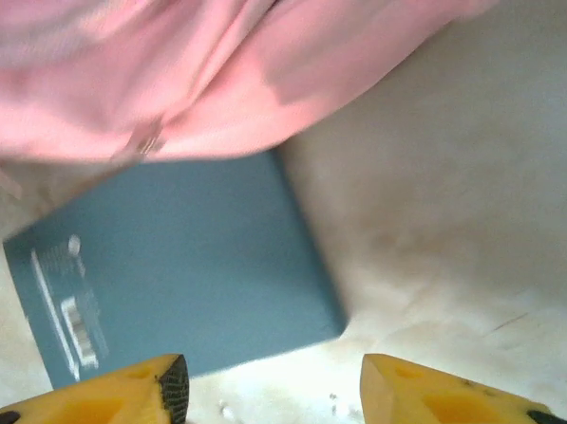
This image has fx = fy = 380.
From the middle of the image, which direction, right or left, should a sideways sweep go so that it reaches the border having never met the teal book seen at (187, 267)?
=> right
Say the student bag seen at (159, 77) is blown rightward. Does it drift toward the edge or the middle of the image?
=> the middle
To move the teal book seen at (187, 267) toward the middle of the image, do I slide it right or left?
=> right
